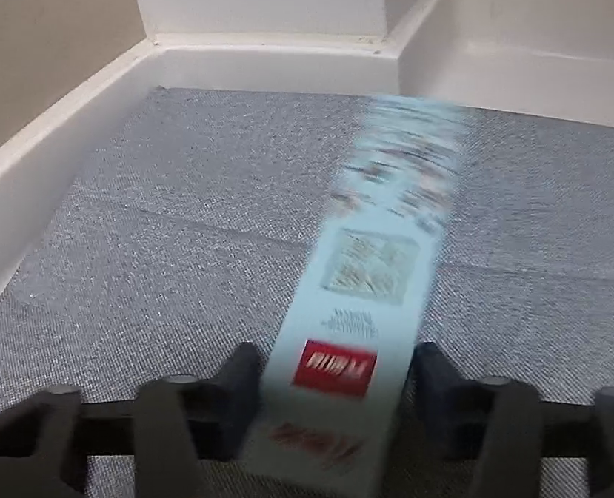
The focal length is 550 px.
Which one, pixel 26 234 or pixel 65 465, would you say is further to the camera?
pixel 26 234

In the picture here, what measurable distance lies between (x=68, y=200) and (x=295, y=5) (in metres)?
0.147

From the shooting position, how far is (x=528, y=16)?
0.326 m

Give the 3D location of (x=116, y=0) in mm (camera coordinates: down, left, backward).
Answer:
(-137, 108, -272)

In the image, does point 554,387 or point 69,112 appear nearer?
point 554,387

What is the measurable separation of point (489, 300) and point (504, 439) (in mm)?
107

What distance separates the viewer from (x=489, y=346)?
0.553 ft

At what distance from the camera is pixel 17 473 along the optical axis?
0.218ft

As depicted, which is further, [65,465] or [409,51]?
[409,51]

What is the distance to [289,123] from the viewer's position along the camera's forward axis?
0.847 feet

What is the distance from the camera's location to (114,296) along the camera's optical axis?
7.93 inches

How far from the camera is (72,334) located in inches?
7.58

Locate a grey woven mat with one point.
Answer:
(176,232)

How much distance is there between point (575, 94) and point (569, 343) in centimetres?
21.8

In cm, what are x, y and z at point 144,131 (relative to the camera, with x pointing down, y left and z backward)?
(-5.9, 8.2, -26.6)

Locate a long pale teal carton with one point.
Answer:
[353, 320]

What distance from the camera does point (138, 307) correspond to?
0.643 feet

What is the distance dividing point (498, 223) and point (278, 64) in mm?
143

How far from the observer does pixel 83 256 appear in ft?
0.699
